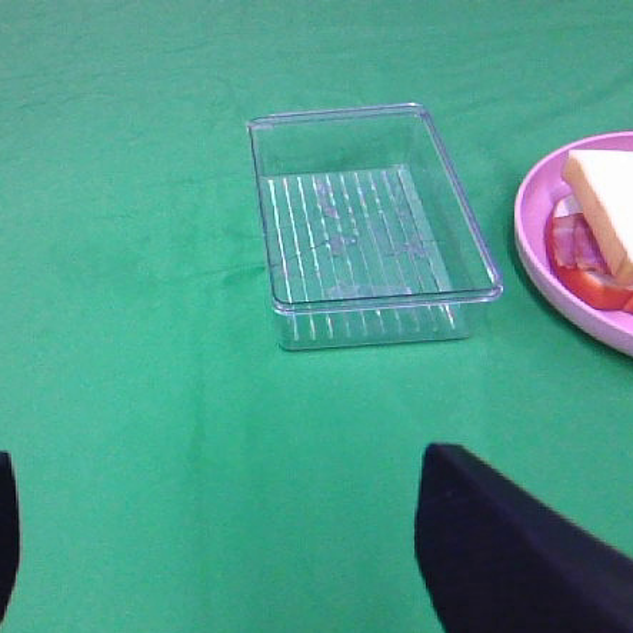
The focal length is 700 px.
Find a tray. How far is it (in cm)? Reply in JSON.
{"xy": [475, 257], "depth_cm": 43.6}
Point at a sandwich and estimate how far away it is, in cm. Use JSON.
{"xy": [625, 230], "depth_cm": 42.2}
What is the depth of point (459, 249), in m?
0.46
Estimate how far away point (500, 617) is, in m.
0.09
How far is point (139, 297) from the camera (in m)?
0.48
